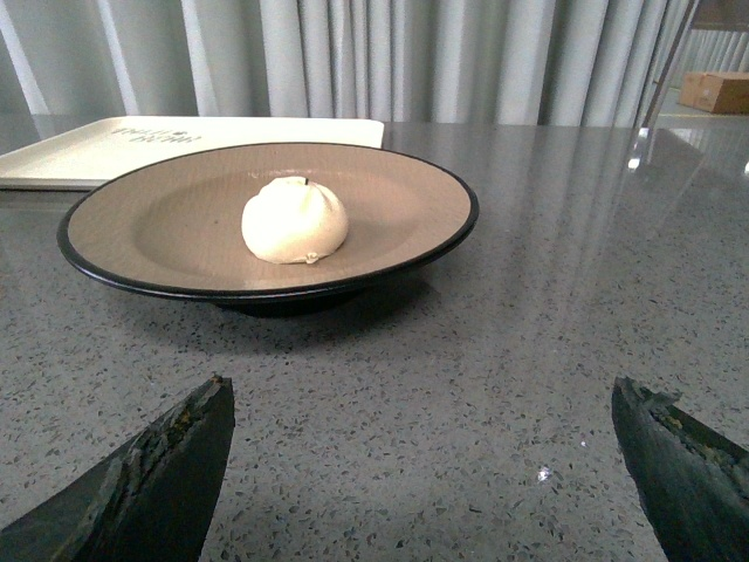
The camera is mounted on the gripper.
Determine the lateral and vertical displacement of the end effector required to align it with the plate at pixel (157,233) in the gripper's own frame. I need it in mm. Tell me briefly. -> Shift 135 mm to the left and 38 mm down.
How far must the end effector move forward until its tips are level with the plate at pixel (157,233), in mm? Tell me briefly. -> The plate at pixel (157,233) is 172 mm ahead.
